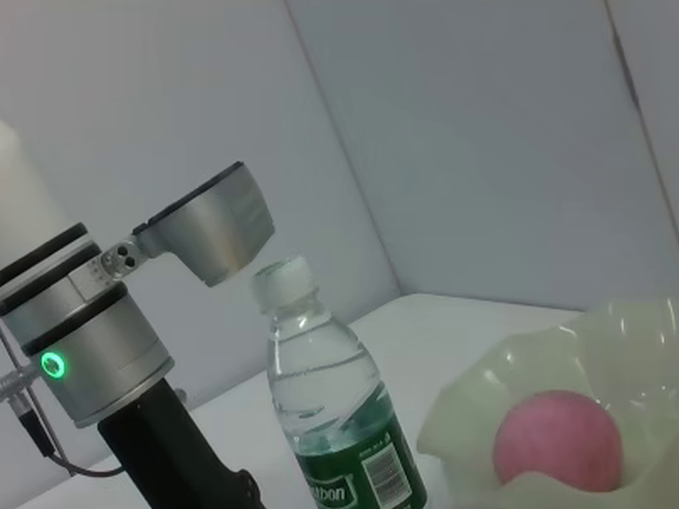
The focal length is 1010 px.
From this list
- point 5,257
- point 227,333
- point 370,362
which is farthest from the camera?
point 227,333

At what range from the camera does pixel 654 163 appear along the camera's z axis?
2.214ft

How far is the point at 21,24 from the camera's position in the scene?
0.88 metres

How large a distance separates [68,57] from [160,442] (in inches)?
20.25

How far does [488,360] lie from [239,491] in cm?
20.3

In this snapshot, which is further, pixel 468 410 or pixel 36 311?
pixel 468 410

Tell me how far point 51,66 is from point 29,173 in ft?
1.44

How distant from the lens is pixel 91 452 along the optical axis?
35.85 inches

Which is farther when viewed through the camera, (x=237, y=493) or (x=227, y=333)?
(x=227, y=333)

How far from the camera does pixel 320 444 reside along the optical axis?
1.723ft

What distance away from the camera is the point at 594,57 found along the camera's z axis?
0.68 m

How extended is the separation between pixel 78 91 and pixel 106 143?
5.2 centimetres

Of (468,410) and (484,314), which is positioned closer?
(468,410)

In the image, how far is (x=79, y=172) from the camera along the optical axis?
0.90 meters

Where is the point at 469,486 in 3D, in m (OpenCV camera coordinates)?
(0.067, 0.120, 0.527)

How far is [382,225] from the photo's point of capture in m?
1.03

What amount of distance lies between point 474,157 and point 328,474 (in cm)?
38.4

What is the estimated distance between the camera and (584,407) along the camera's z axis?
53.5 centimetres

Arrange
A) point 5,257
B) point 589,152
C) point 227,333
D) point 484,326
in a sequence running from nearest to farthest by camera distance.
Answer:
point 5,257 < point 589,152 < point 484,326 < point 227,333

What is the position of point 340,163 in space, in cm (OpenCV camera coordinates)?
(0.1, -9.1, 102.0)

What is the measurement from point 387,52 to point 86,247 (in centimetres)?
45.9

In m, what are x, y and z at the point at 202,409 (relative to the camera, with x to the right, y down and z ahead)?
(-0.127, 0.143, 0.934)

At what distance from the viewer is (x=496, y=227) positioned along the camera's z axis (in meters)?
0.86
